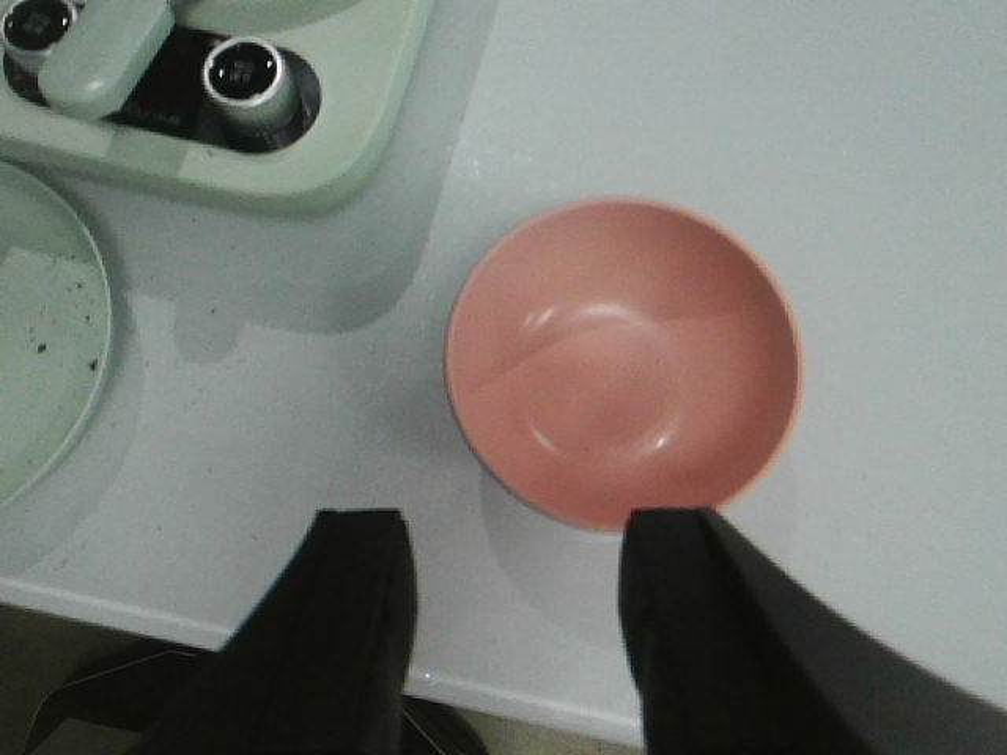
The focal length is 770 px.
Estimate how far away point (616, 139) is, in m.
0.382
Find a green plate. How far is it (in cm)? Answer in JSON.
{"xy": [54, 282], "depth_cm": 35.9}
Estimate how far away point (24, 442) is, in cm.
33.9
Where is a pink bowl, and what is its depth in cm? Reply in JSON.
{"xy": [623, 354], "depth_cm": 33.9}
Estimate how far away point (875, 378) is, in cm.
35.0
